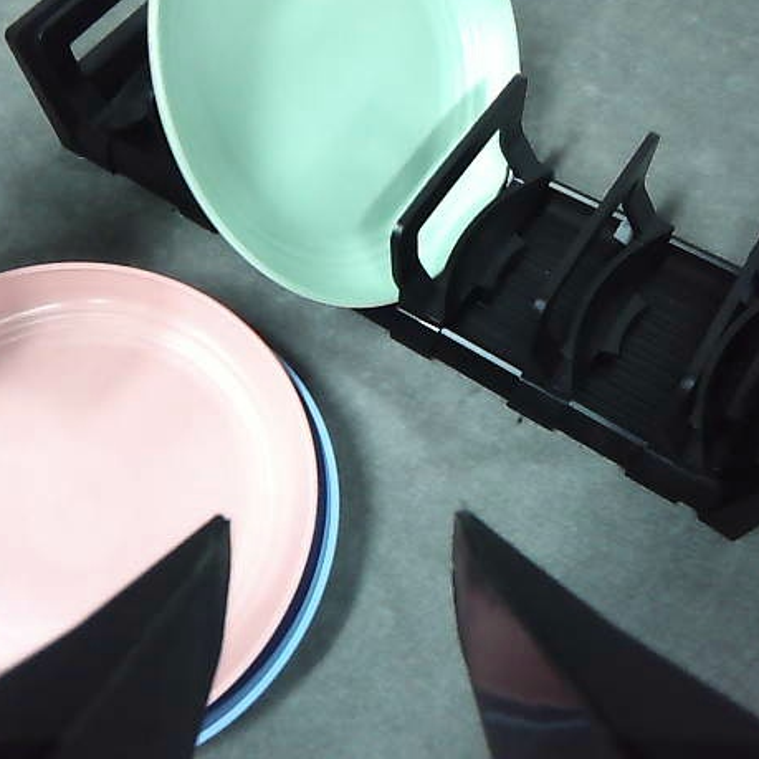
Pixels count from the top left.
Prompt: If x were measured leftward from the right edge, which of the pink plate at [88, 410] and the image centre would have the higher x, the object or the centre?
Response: the object

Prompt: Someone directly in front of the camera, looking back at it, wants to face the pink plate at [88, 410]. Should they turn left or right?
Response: right

